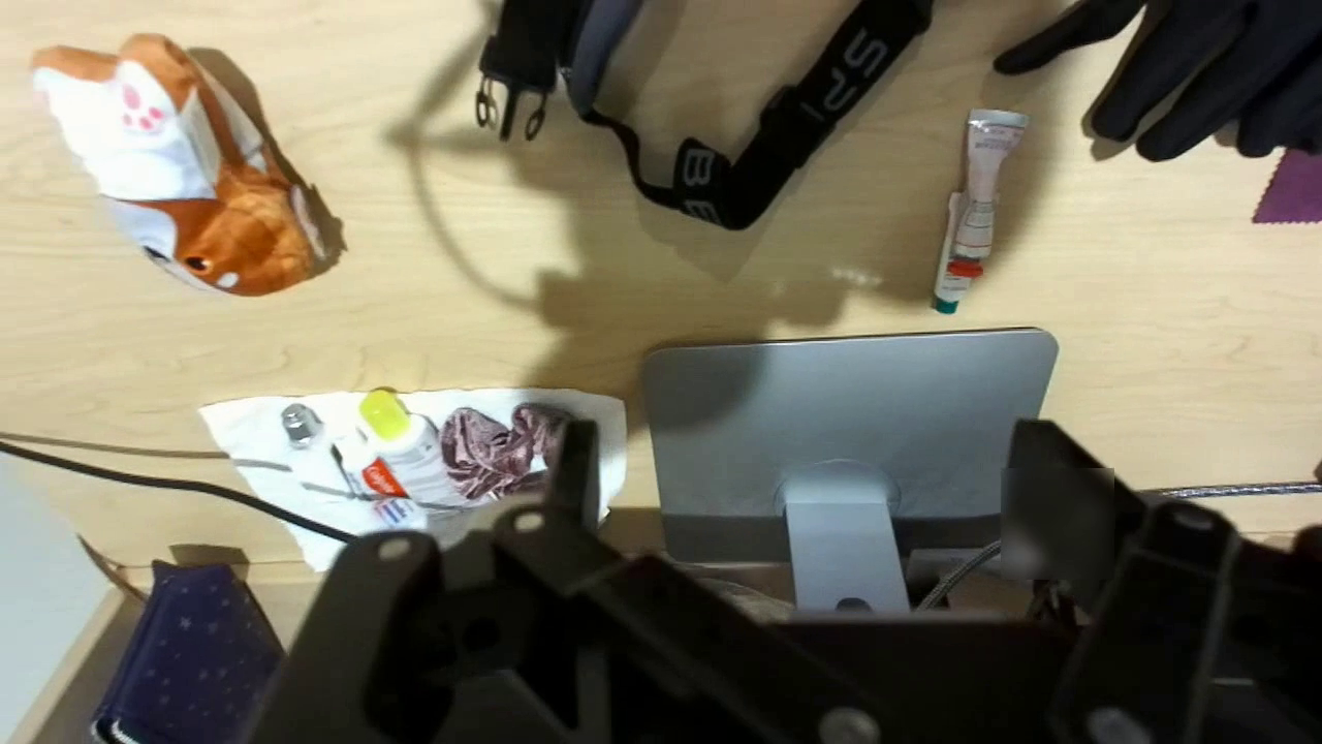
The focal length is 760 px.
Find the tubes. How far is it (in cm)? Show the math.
Pixel: (977, 220)
Opposite edges: (942, 313), (1000, 110)
Span in the image = sqrt((1000 - 942)^2 + (313 - 110)^2) = 211 px
Physical span ≈ 10.9 cm
Depth = focal length * physical span / span in the image = 760 * 10.9 / 211 = 39.3 cm
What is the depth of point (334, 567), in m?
0.10
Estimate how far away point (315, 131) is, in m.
0.37
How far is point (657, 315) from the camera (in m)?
0.44
